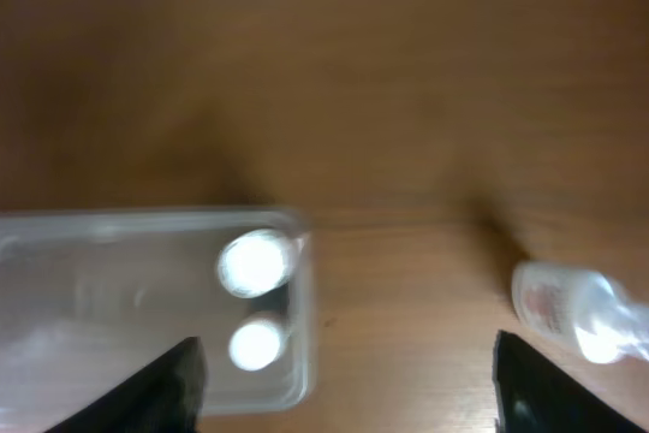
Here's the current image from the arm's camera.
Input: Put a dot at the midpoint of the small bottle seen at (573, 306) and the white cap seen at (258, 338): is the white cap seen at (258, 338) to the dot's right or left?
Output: left
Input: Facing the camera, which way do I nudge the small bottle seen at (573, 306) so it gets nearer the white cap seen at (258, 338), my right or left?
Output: right
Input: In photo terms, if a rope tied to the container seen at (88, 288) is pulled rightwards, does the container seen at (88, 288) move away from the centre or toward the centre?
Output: toward the centre
